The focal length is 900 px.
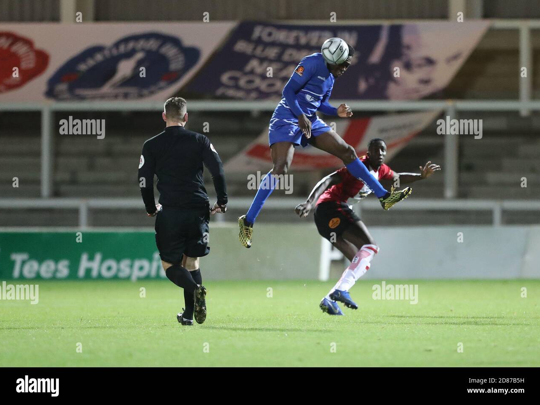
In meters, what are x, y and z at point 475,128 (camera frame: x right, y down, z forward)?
(5.04, -1.80, 22.17)

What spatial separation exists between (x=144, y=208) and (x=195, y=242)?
41.0 feet

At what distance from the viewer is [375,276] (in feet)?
51.7

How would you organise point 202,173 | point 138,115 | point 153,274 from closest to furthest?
1. point 202,173
2. point 153,274
3. point 138,115

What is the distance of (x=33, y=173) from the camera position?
21720 mm

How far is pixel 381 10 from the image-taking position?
21.3m

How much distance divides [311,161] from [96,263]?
5.43 meters

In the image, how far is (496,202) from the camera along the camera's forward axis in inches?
675

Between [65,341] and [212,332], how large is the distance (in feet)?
4.08

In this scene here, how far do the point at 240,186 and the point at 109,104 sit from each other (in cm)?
400

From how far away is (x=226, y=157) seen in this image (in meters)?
21.2

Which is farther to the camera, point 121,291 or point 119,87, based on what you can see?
point 119,87

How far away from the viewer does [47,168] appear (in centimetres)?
1905

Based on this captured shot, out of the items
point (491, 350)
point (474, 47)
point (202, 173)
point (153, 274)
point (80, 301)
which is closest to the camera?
point (491, 350)

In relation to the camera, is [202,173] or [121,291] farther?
[121,291]

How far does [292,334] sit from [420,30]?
40.6 feet

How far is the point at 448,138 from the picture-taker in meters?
19.0

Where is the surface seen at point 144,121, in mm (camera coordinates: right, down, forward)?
(-3088, -1991, 22204)

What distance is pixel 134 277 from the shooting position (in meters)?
15.6

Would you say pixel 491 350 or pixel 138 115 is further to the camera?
pixel 138 115

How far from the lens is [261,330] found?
314 inches

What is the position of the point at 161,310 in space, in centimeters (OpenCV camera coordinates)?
(-123, 122, 1022)

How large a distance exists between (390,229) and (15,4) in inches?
441
